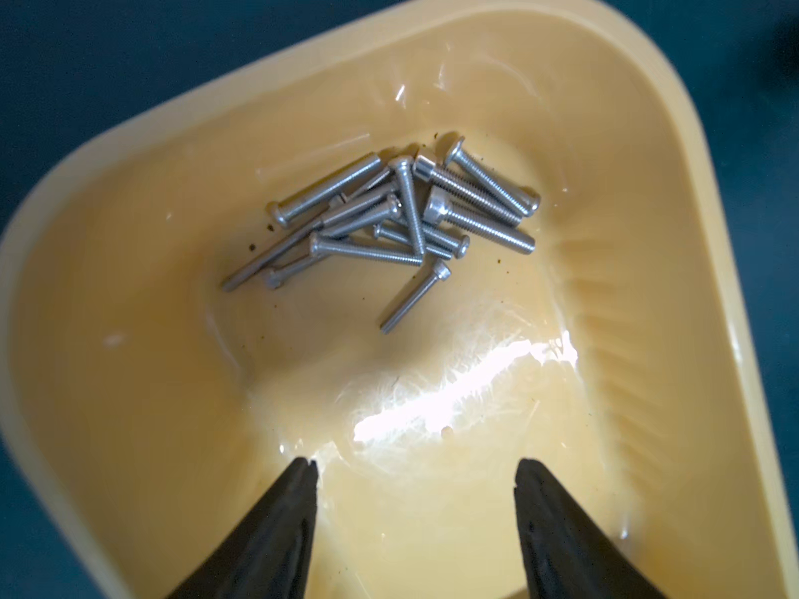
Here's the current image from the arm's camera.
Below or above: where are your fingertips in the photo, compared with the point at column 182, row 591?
Above
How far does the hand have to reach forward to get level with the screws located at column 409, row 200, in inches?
~2.4 in
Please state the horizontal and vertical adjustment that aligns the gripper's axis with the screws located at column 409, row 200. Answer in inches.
Left by 0.1 in, up by 2.4 in
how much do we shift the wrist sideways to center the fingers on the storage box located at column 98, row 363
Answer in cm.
Left by 7.8 cm
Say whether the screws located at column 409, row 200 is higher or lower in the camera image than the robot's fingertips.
Higher
